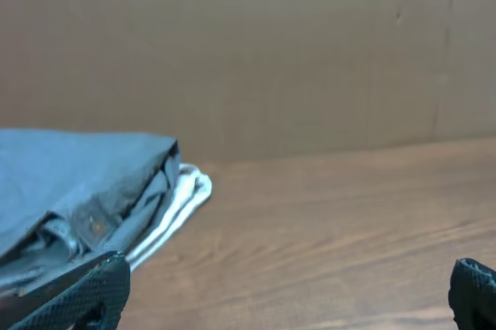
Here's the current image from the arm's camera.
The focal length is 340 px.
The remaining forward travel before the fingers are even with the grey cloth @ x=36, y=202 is 232 mm.
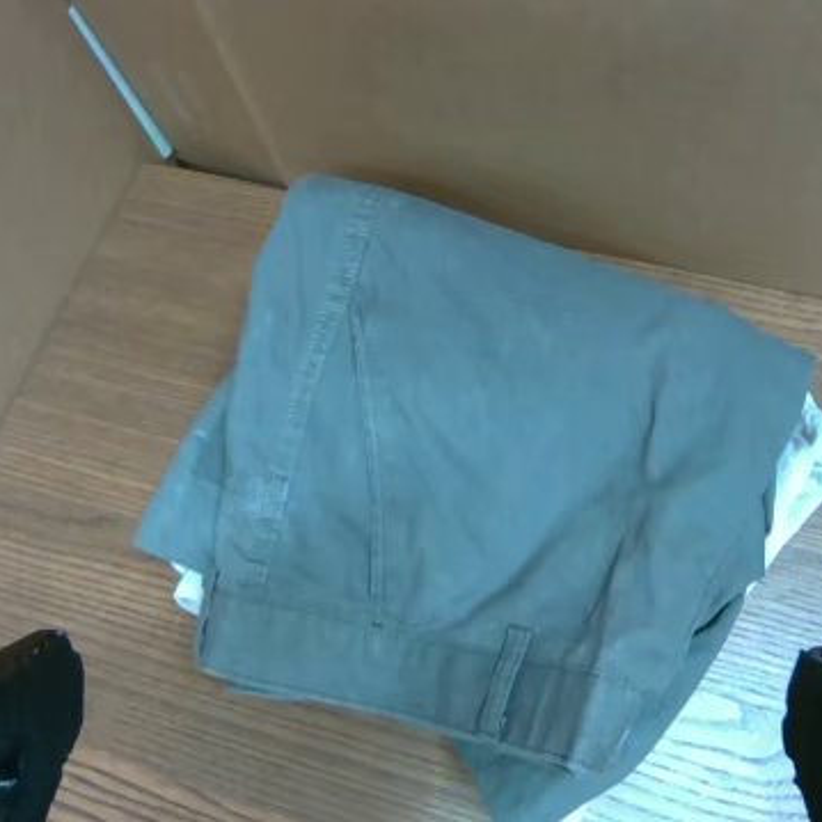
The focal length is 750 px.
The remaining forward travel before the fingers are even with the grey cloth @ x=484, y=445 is 235 mm.
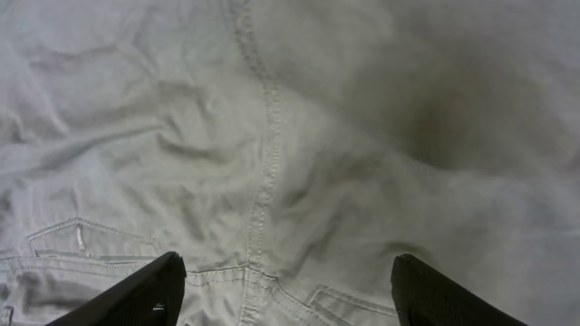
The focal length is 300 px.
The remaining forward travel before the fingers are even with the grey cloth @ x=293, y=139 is 83 mm.
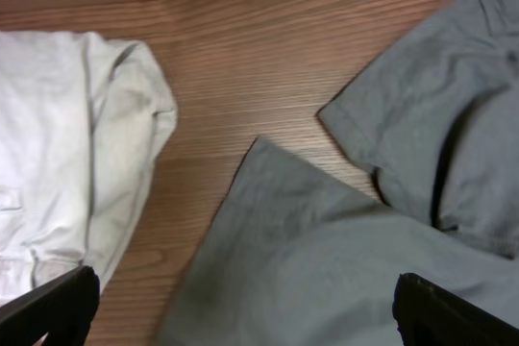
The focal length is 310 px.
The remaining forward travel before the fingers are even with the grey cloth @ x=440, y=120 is 233 mm.
